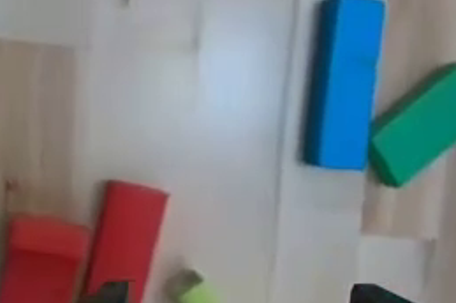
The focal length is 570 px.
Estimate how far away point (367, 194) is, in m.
0.274
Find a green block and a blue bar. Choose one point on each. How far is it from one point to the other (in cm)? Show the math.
Green block: pixel (430, 124), depth ≈ 26.1 cm
Blue bar: pixel (344, 59), depth ≈ 24.6 cm
Offset across the image ≈ 5.1 cm
Depth offset = 26.1 - 24.6 = 1.5 cm
Total distance = √(offset across the image² + depth offset²) = √(5.1² + 1.5²) = 5.3 cm
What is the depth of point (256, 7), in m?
0.248
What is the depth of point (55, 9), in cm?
22.8
